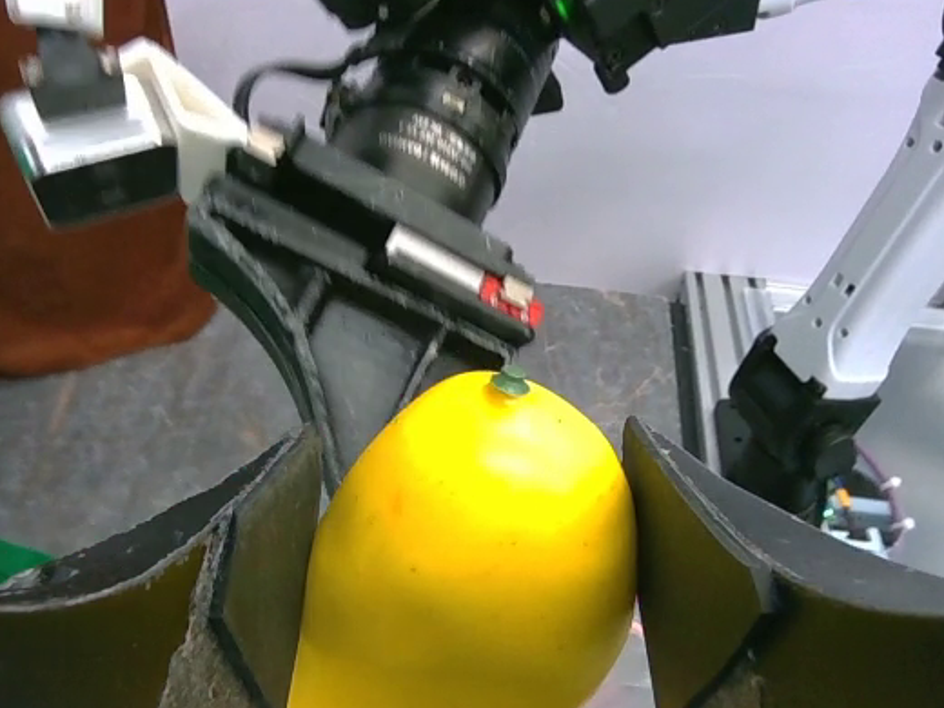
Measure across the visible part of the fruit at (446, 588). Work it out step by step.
Actual span ≈ 5.7 cm
Endpoints: (311, 560), (628, 626)
Span in pixels = √((628 − 311)² + (626 − 560)²) = 324 px
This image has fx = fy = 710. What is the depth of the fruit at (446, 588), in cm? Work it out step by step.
Distance = focal length × actual span ÷ span in pixels = 710 × 5.7 ÷ 324 = 12.5 cm
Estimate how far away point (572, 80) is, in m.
0.668
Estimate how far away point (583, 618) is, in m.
0.119
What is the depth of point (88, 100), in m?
0.192
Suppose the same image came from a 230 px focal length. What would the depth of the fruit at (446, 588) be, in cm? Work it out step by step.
Distance = focal length × actual span ÷ span in pixels = 230 × 5.7 ÷ 324 = 4.0 cm
